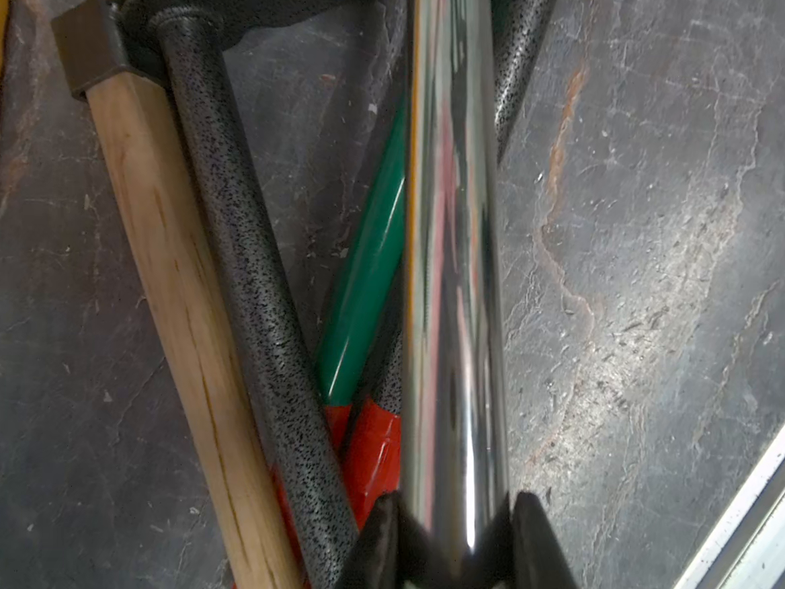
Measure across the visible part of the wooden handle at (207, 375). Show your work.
Actual span: about 2.5 cm
Opposite edges: (176, 385), (237, 367)
Span in the image = sqrt((237 - 176)^2 + (385 - 367)^2) = 64 px
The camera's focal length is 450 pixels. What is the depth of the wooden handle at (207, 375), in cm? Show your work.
Distance = focal length * actual span / span in the image = 450 * 2.5 / 64 = 17.6 cm
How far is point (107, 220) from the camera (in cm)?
21.8
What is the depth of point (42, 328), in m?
0.222
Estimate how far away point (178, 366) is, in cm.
18.2
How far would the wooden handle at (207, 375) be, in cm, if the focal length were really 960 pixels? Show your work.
Distance = focal length * actual span / span in the image = 960 * 2.5 / 64 = 37.5 cm
